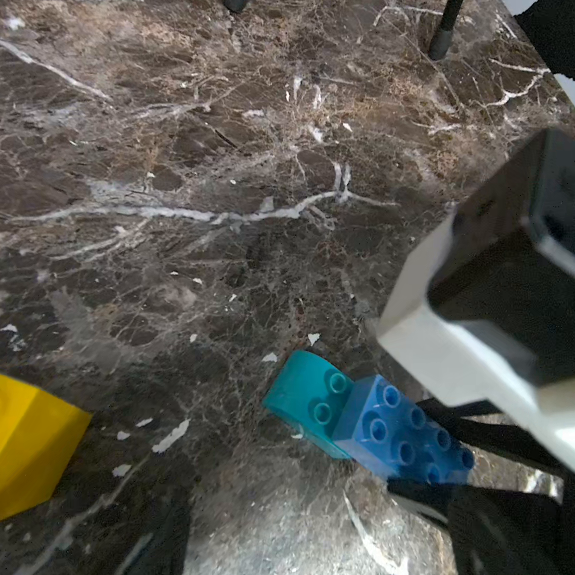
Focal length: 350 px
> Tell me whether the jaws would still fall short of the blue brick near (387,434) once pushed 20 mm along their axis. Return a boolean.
true
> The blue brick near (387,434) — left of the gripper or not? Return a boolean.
false
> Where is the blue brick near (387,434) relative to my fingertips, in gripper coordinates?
31 mm to the right, 26 mm down, 47 mm forward
